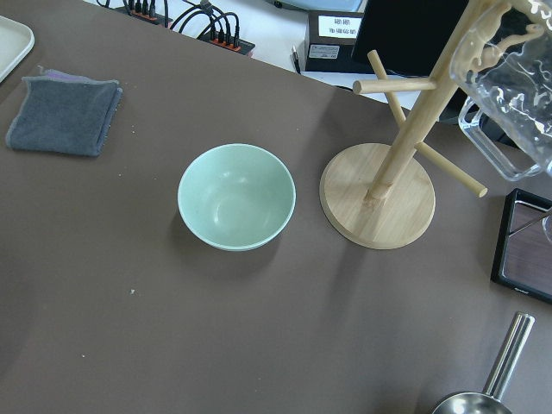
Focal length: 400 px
lens-to-point (487, 240) distance: 508 mm
less depth (point (414, 82) vs point (476, 366)): Point (414, 82)
more remote of point (463, 394) and point (172, 84): Point (172, 84)
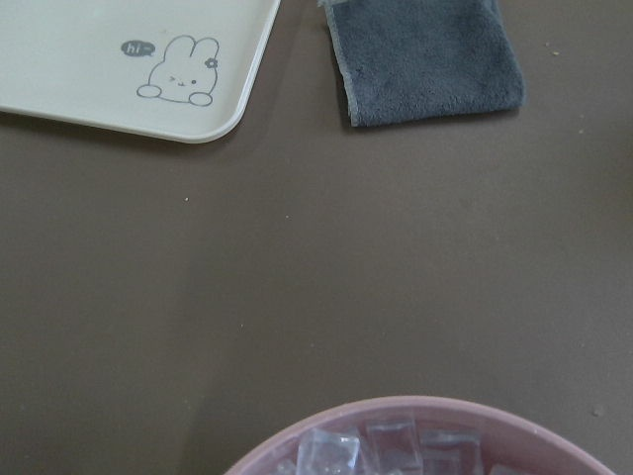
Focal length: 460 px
lens-to-point (425, 391) distance: 263 mm
less depth (point (213, 433) vs point (514, 169)): Point (213, 433)
more remote of point (271, 290) and point (270, 120): Point (270, 120)
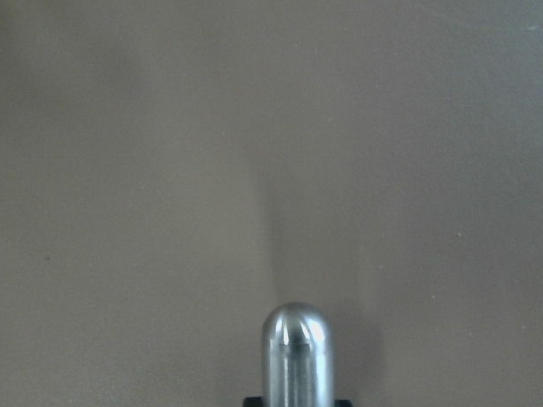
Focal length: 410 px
lens-to-point (509, 113) distance: 161 mm
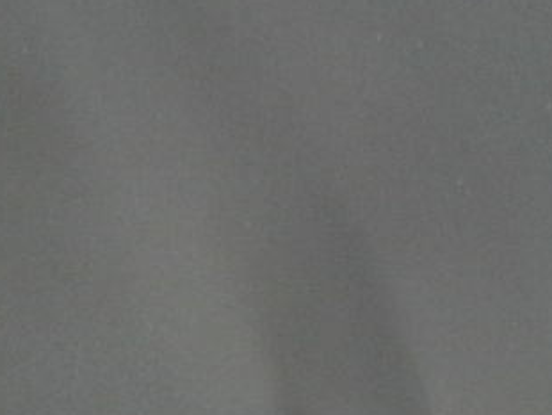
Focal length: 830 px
lens-to-point (98, 209) distance: 171 mm
